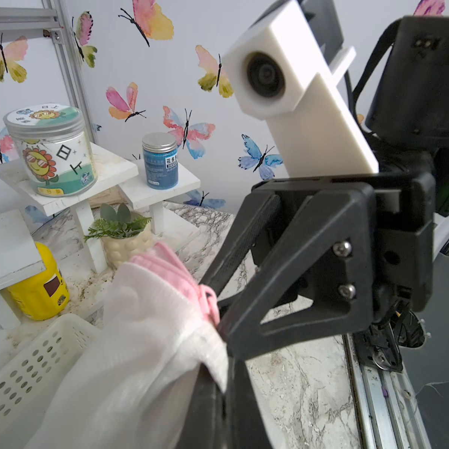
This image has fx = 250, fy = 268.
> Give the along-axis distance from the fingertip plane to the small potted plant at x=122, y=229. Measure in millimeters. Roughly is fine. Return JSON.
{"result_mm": 367}
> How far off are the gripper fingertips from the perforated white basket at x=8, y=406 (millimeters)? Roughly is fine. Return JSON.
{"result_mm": 391}
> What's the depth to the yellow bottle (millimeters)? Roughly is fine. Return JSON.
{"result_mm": 400}
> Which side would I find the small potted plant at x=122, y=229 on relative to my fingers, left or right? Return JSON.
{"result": "left"}
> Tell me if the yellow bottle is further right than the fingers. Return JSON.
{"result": false}
